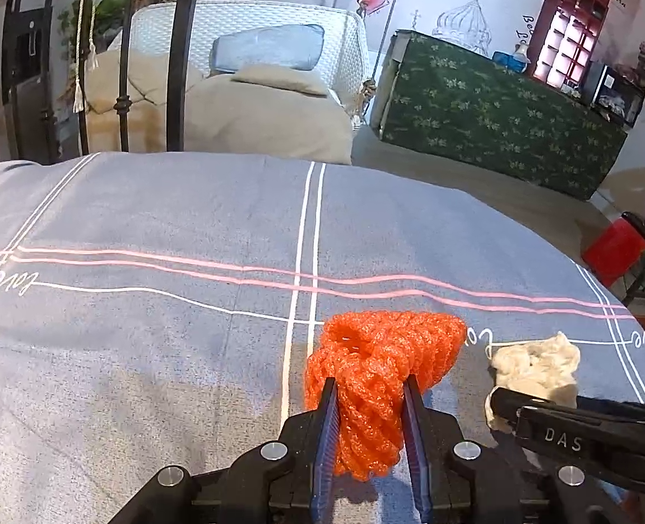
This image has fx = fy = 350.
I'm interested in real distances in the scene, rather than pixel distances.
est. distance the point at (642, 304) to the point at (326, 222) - 182 centimetres
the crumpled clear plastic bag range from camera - not in the image
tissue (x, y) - (536, 366)
